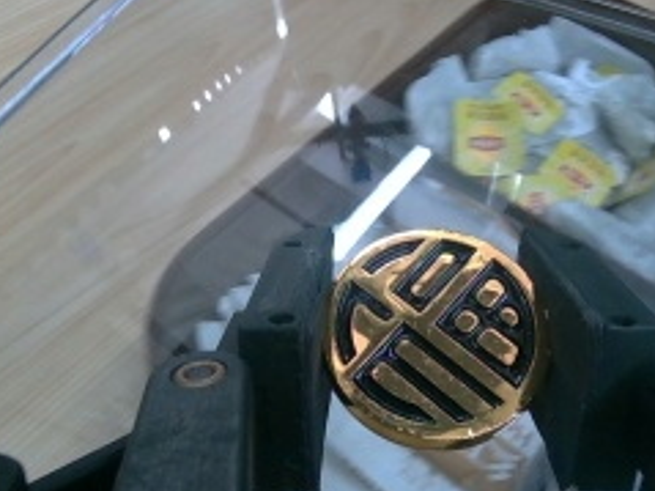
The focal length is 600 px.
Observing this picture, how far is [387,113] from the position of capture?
225mm

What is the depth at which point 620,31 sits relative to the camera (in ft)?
0.858

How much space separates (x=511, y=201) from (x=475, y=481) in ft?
0.307

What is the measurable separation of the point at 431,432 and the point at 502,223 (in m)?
0.127

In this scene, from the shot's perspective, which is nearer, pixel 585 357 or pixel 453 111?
pixel 585 357

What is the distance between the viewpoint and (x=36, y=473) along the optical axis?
208 millimetres

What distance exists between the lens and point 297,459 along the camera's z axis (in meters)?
0.080

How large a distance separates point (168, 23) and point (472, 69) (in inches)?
7.43

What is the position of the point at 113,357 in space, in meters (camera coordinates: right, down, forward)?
(-0.081, 0.043, 0.232)

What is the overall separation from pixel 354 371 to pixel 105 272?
0.618 feet

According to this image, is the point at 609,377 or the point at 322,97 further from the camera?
the point at 322,97

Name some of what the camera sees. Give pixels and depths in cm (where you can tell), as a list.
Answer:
- round gold-and-black knob [437, 338]: 9.4 cm
- clear plastic lid [132, 105]

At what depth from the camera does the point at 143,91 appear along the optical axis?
1.041 ft

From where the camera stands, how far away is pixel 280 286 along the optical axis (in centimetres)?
8.9

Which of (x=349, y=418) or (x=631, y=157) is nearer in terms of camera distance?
(x=349, y=418)

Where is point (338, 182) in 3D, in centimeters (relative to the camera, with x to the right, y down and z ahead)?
(0.4, -2.3, 21.7)

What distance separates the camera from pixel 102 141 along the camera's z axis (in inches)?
11.70

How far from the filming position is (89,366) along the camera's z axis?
230mm
